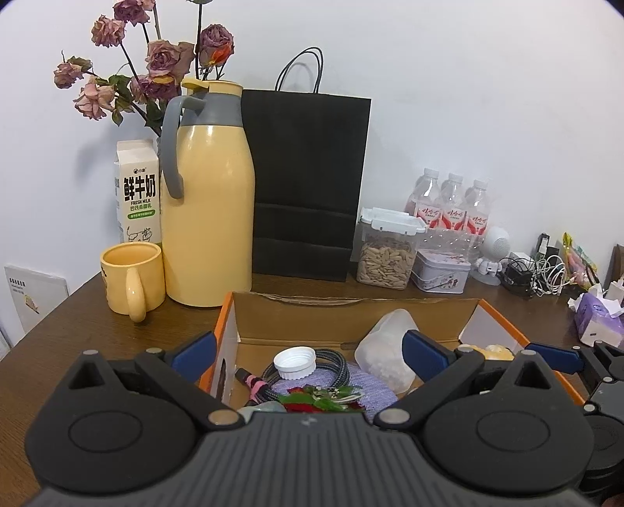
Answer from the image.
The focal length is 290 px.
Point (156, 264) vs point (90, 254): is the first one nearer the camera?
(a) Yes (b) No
a
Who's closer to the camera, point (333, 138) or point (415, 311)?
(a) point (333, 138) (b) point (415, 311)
b
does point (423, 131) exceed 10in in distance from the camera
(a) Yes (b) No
a
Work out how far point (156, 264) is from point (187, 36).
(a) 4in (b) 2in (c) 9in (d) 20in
d
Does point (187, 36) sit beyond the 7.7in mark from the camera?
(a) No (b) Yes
b
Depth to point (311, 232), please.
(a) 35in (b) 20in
b
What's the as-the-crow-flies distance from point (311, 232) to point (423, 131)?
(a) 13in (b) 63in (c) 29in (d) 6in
a
